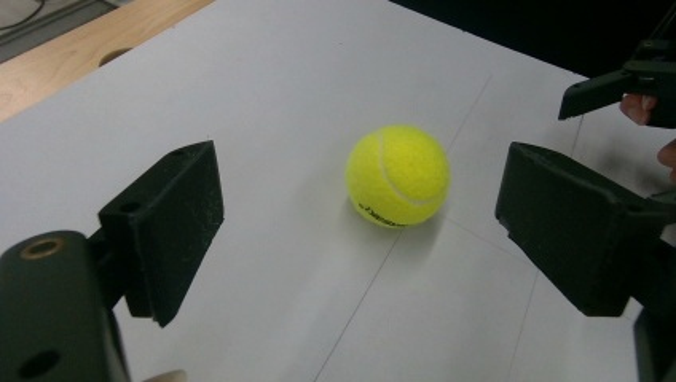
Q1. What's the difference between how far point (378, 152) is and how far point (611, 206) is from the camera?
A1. It's 134 mm farther away.

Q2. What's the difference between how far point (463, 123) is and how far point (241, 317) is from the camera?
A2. It's 112 mm farther away.

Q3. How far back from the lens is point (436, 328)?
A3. Roughly 207 mm.

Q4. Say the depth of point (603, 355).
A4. Roughly 207 mm.

